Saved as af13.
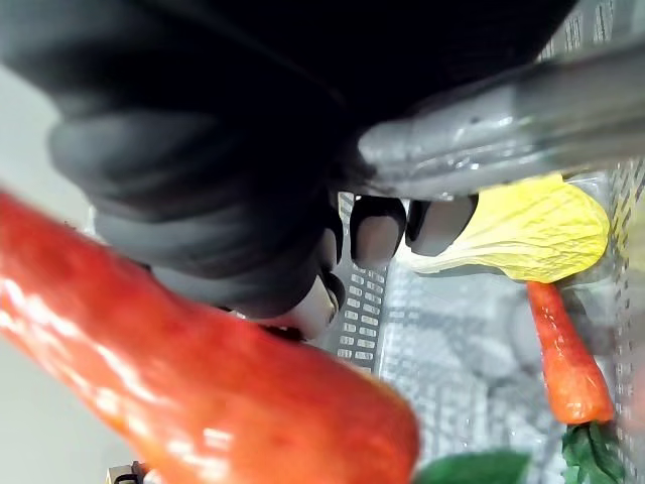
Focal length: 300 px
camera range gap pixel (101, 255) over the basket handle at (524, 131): 40 mm
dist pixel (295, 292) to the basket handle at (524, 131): 60 mm
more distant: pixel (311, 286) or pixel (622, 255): pixel (622, 255)
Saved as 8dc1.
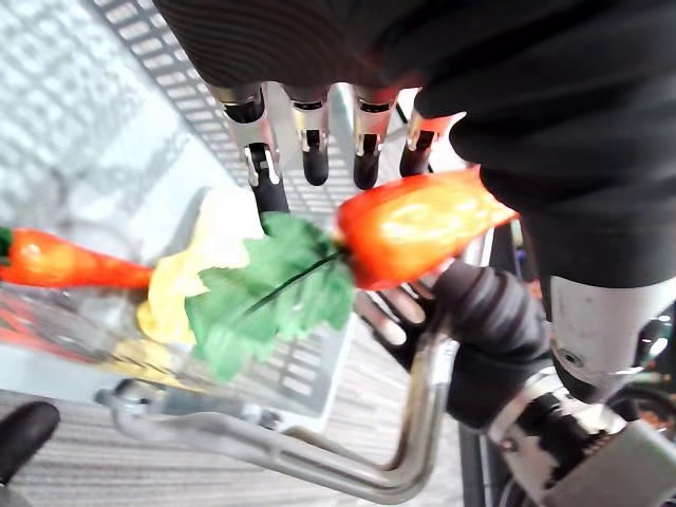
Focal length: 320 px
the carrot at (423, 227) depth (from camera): 143 mm
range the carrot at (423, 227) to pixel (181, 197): 289 mm
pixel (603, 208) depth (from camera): 74 mm
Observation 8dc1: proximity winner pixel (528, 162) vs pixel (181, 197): pixel (528, 162)
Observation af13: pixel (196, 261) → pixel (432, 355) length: 306 mm
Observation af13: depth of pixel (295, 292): 83 mm
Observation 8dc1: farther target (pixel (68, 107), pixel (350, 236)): pixel (68, 107)
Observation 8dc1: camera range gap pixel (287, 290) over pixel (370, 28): 83 mm
